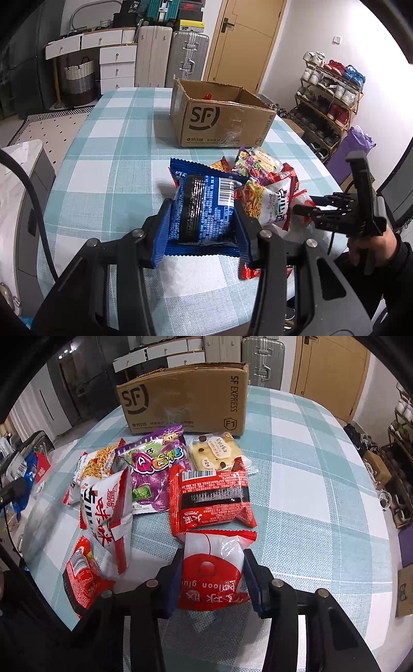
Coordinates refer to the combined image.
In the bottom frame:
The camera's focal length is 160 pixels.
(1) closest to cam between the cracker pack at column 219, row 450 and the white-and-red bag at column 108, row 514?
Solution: white-and-red bag
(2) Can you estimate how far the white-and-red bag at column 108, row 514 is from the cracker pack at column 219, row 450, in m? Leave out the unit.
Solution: 0.15
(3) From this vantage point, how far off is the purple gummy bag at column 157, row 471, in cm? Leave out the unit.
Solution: 17
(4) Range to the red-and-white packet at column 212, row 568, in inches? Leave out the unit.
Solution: 4
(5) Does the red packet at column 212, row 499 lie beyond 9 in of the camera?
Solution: no
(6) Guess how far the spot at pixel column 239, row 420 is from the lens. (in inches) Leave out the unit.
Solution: 8
